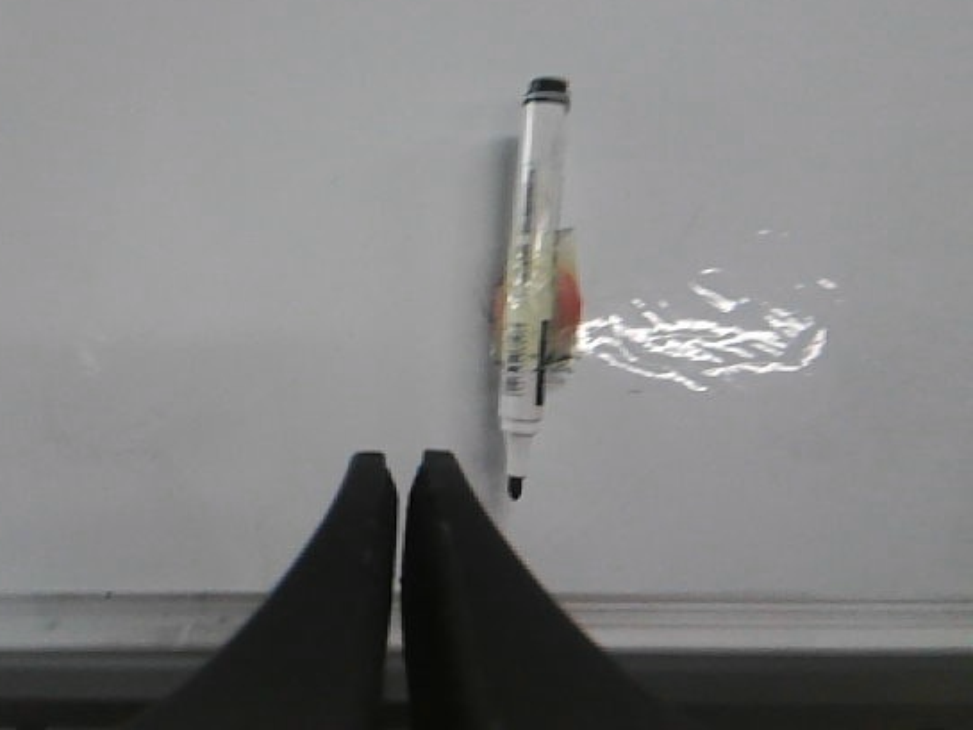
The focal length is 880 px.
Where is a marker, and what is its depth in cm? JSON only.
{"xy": [531, 265], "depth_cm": 29.8}
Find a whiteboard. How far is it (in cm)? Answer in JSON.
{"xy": [174, 132], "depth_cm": 32.4}
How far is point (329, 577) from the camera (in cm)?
8.2
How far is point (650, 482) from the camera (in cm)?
30.3
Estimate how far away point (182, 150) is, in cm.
32.3
